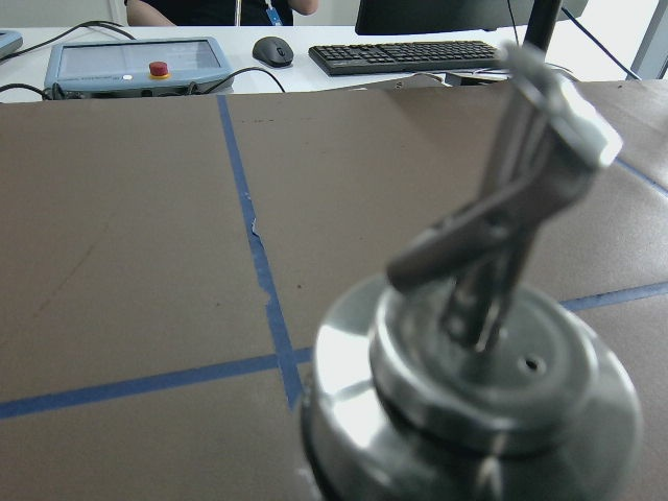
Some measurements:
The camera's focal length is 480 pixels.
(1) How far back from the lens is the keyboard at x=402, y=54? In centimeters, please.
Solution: 104 centimeters.
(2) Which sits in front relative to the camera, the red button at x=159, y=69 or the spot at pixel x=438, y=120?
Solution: The spot at pixel x=438, y=120.
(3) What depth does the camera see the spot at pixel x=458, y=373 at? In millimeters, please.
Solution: 156 millimeters.
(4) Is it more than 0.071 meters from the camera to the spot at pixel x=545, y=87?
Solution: Yes.
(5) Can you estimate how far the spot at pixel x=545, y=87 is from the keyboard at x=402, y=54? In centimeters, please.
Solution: 98 centimeters.
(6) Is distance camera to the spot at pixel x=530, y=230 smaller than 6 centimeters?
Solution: No.
